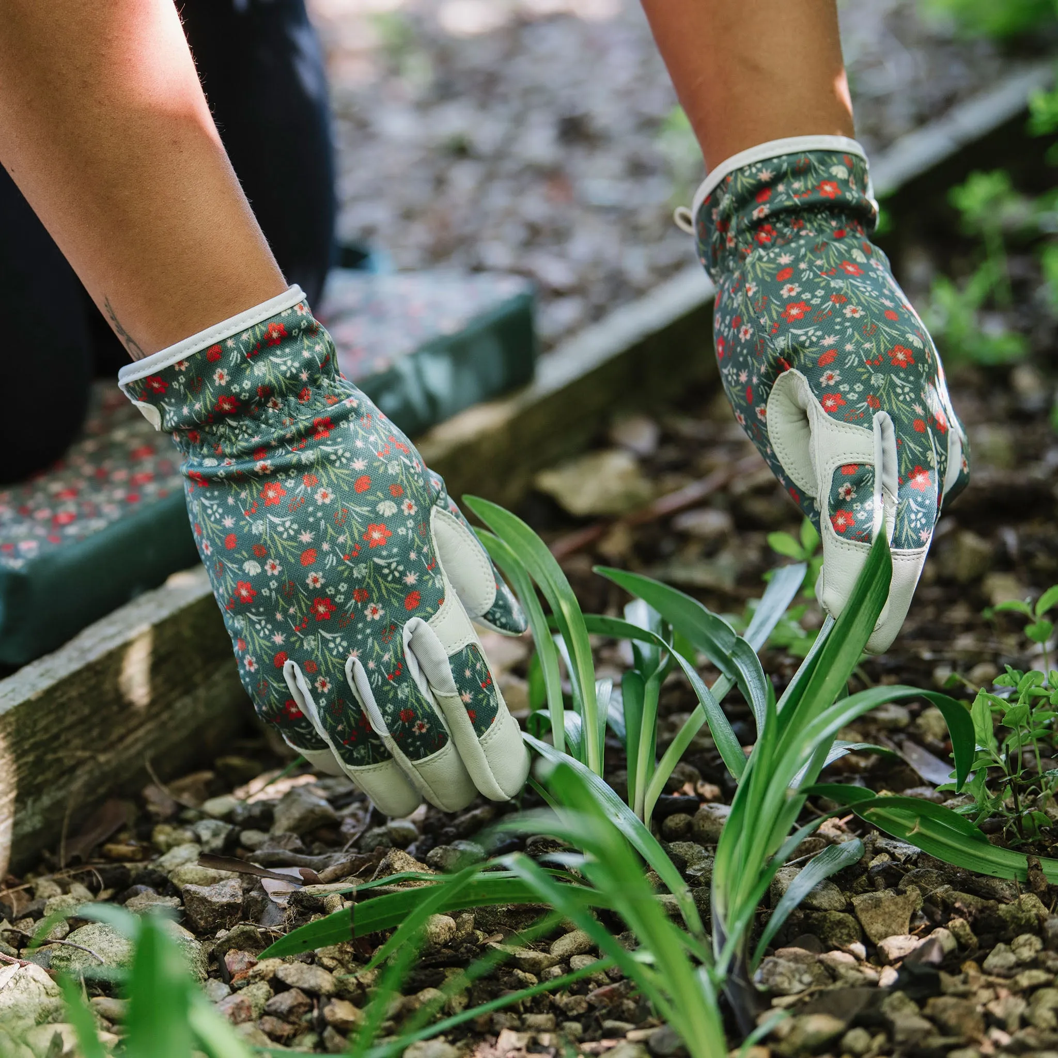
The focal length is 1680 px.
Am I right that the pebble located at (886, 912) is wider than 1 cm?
yes
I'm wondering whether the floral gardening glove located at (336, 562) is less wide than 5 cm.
no
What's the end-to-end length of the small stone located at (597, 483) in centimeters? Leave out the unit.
7.1
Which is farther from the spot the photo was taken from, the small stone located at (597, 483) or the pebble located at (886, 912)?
small stone
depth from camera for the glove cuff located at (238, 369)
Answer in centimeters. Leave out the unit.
65.9
